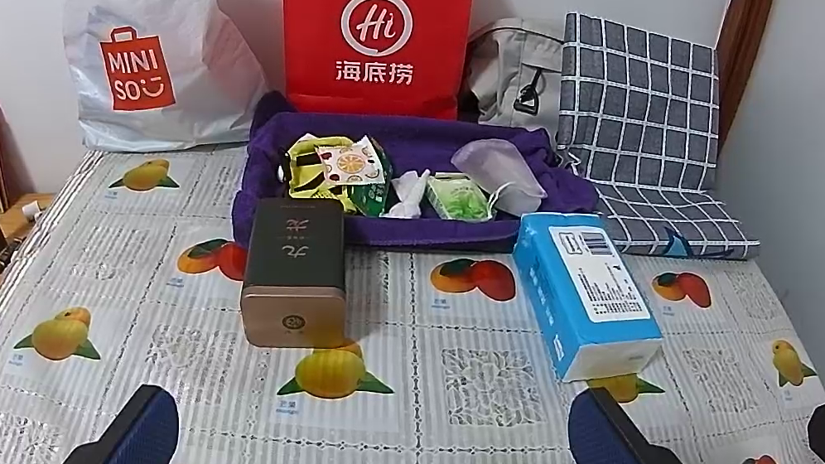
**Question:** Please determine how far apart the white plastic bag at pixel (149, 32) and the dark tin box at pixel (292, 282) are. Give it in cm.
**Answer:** Roughly 32.7 cm

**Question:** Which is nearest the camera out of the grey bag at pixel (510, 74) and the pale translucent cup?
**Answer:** The pale translucent cup

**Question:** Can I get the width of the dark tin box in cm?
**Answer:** Roughly 7.7 cm

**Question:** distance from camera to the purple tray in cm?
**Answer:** Roughly 48.4 cm

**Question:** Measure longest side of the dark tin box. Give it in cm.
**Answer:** Roughly 13.1 cm

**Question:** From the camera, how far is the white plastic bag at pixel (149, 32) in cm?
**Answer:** Roughly 47.2 cm

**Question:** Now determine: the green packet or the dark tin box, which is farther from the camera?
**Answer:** The green packet

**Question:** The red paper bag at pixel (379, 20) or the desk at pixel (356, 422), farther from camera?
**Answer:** The red paper bag

